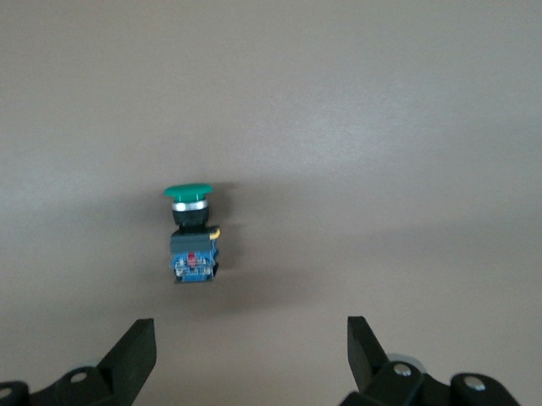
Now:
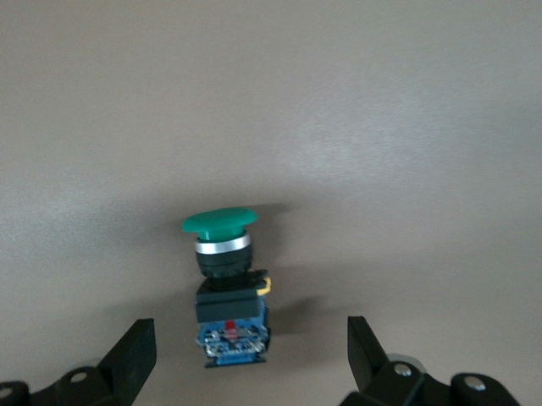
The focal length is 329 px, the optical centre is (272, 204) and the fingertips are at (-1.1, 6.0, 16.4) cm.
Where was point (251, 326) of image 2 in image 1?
[205, 257]
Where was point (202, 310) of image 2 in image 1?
[174, 246]
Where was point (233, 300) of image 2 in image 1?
[194, 240]
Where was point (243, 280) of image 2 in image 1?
[201, 229]
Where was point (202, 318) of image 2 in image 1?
[174, 251]
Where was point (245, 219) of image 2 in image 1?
[204, 190]
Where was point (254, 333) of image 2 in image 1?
[206, 262]
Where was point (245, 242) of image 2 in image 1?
[204, 205]
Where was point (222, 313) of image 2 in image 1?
[186, 248]
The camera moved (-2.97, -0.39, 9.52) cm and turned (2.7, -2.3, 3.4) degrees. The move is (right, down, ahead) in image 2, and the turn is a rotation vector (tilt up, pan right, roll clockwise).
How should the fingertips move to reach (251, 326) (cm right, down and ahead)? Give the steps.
In image 1: (205, 257)
Lens distortion: small
With the camera's turn undone = (205, 257) rotated by (-2.7, 2.3, -3.4) degrees = (222, 276)
Parallax in y = 276 - 326 = -50 px
Pixels from centre = 276 - 204 = 72 px
Depth = (focal length × move down - pixels from centre × move ahead) / parallax = (329 × (-0.39) - 72 × 9.52) / (-50) = (-128.31 - 685.44) / (-50) = -813.75 / (-50) = 16.3 cm
Right of the camera = (x - centre x) × depth / focal length = (251 - 272) × 16.3 / 329 = -1.0 cm
Down from the camera = (y - centre y) × depth / focal length = (326 - 204) × 16.3 / 329 = 6.0 cm
From the fingertips = (right, down, depth) - fingertips = (-1.0, 6.0, 16.3) - (-1.1, 6.0, 16.4) = (0.1, 0.0, -0.1) cm
Between the fingers? yes
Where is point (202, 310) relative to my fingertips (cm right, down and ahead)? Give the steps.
In image 1: (174, 246)
Lens distortion: small
With the camera's turn undone = (174, 246) rotated by (-2.7, 2.3, -3.4) degrees = (191, 267)
Parallax in y = 267 - 310 = -43 px
Pixels from centre = 267 - 204 = 63 px
Depth = (focal length × move down - pixels from centre × move ahead) / parallax = (329 × (-0.39) - 63 × 9.52) / (-43) = (-128.31 - 599.76) / (-43) = -728.07 / (-43) = 16.9 cm
Right of the camera = (x - centre x) × depth / focal length = (202 - 272) × 16.9 / 329 = -3.6 cm
Down from the camera = (y - centre y) × depth / focal length = (310 - 204) × 16.9 / 329 = 5.4 cm
From the fingertips = (right, down, depth) - fingertips = (-3.6, 5.4, 16.9) - (-1.1, 6.0, 16.4) = (-2.5, -0.6, 0.5) cm
Between the fingers? maybe
